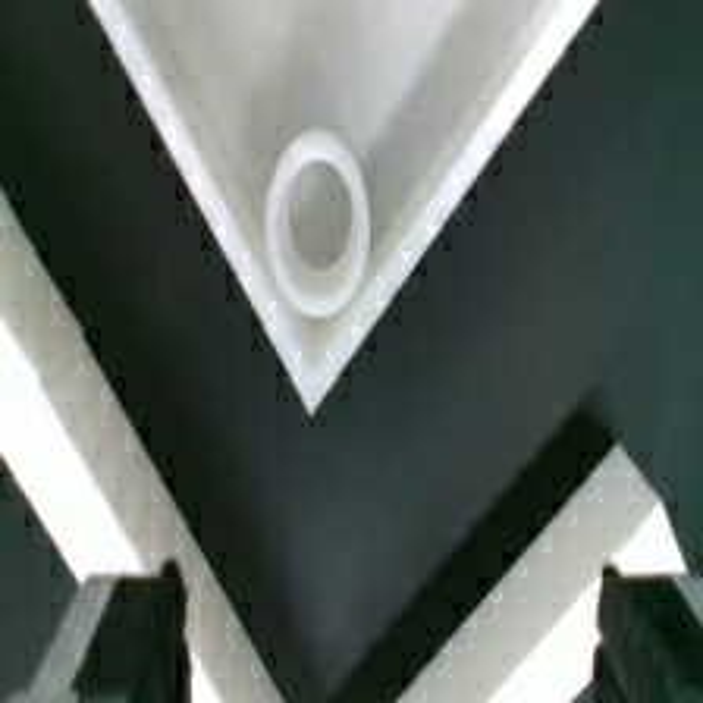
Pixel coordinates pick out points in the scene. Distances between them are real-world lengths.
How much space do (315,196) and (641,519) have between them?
13.6 centimetres

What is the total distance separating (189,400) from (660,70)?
0.619ft

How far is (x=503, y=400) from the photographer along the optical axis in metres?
0.20

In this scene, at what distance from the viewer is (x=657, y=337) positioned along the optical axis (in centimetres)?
19.8

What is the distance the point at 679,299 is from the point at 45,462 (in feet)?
0.77

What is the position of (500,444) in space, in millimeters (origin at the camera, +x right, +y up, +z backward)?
(58, -22, -200)

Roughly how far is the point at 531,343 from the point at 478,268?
0.092 ft

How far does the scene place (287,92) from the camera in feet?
0.57

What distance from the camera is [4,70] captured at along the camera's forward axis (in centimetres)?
17.0

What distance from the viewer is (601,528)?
0.621ft

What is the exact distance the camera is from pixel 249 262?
154 millimetres

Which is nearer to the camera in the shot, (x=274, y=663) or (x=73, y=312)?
(x=73, y=312)

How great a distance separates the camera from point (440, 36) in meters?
0.17

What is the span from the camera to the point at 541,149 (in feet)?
0.60

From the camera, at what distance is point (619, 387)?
0.20m

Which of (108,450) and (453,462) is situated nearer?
(108,450)

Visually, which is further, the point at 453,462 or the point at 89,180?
the point at 453,462

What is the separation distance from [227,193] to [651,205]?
15.6cm

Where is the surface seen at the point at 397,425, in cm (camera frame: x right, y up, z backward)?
(1.6, -1.8, -19.8)

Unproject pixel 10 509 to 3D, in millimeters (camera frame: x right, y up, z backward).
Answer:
(-137, -37, -197)

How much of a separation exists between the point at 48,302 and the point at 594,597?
0.20 metres
